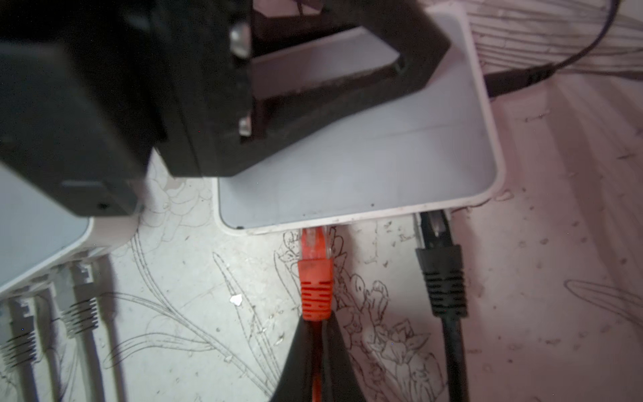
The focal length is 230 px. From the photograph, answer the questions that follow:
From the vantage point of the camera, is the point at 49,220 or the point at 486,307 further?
the point at 49,220

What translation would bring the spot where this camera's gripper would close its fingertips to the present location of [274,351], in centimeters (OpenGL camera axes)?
(-1.7, -1.5, -0.7)

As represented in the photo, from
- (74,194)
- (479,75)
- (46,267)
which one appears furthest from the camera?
(46,267)

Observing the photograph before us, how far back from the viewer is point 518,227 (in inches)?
3.47

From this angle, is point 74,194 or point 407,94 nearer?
point 74,194

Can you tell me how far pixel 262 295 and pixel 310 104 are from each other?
0.268 feet

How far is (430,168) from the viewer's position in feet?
0.252

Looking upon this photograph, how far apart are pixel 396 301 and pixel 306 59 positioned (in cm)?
9.9

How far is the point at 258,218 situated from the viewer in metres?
0.087

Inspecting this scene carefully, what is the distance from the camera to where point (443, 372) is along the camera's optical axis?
8.7 centimetres

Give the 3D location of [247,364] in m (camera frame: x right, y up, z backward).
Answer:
(-0.031, -0.072, -0.103)

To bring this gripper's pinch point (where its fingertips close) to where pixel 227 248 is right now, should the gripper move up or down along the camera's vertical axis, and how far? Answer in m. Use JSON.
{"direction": "up", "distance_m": 0.026}

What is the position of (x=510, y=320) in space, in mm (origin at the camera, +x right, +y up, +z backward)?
(73, -44, -85)

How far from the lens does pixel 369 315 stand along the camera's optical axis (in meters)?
0.095

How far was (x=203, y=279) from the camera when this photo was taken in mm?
113

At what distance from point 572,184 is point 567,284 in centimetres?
3.5

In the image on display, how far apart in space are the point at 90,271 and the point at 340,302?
0.139m

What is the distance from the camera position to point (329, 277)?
0.280 ft

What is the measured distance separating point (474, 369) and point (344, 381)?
0.060 metres

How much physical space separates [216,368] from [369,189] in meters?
0.105

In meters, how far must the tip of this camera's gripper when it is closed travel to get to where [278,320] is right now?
0.018

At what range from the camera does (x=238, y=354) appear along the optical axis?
0.105 meters

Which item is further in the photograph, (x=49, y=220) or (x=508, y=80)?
(x=49, y=220)

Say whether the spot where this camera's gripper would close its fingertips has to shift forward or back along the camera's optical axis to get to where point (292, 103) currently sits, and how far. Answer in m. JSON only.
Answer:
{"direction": "back", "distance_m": 0.022}

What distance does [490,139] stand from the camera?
0.242ft

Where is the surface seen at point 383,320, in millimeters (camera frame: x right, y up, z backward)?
(28, -48, -94)

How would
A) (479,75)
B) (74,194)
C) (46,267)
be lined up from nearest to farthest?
1. (74,194)
2. (479,75)
3. (46,267)
